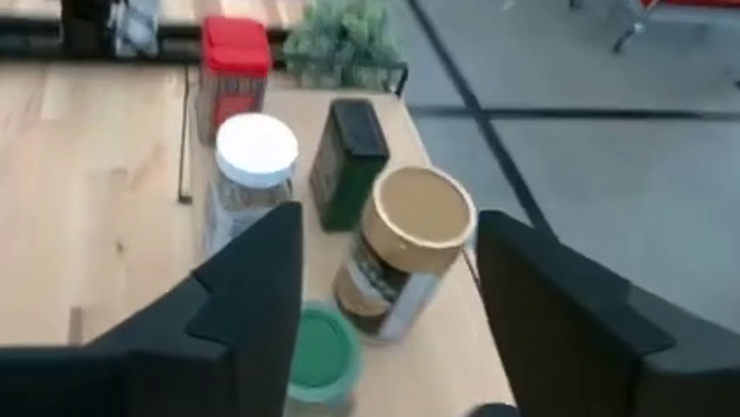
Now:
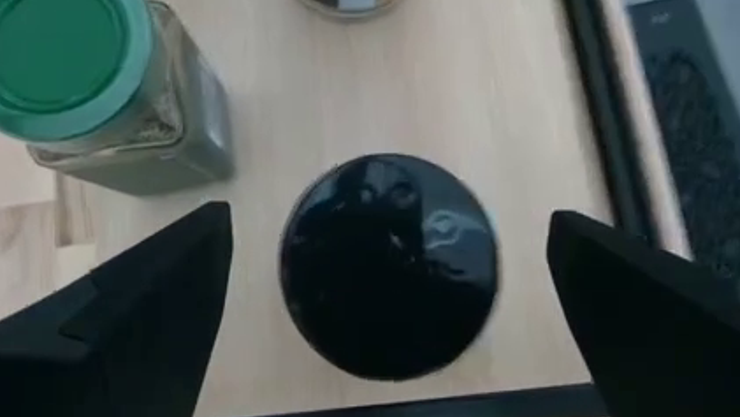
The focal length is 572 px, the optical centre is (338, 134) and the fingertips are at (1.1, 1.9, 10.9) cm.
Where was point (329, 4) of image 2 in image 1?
[370, 333]
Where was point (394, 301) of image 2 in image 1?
out of view
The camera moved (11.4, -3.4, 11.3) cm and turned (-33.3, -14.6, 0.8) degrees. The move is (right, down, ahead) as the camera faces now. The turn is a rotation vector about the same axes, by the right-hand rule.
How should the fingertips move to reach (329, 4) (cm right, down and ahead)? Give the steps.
Same point in image 1: (370, 333)
Lens distortion: small
Without the rotation = (370, 333) rotated by (33.3, 14.6, -0.8) degrees = (523, -12)
Disparity in x = 523 - 329 = 194 px
Pixels from centre = 523 - 338 = 185 px
Depth = (focal length × move right - pixels from centre × move ahead) / disparity = (572 × 11.4 - 185 × 11.3) / 194 = (6520.8 - 2090.5) / 194 = 4430.3 / 194 = 22.8 cm
Right of the camera = (x - centre x) × depth / focal length = (329 - 338) × 22.8 / 572 = -0.4 cm
Down from the camera = (y - centre y) × depth / focal length = (4 - 134) × 22.8 / 572 = -5.2 cm
From the fingertips = (right, down, depth) - fingertips = (-0.4, -5.2, 22.8) - (1.1, 1.9, 10.9) = (-1.5, -7.1, 11.9) cm
Between the fingers? no
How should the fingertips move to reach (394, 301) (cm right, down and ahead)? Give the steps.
Same point in image 1: out of view, so can't triangulate
Depth by eye ≈ 10.6 cm
Right of the camera = (x - centre x) × depth / focal length = (394 - 338) × 10.6 / 572 = 1.0 cm
Down from the camera = (y - centre y) × depth / focal length = (301 - 134) × 10.6 / 572 = 3.1 cm
From the fingertips = (right, down, depth) - fingertips = (1.0, 3.1, 10.6) - (1.1, 1.9, 10.9) = (-0.1, 1.2, -0.3) cm
Between the fingers? maybe
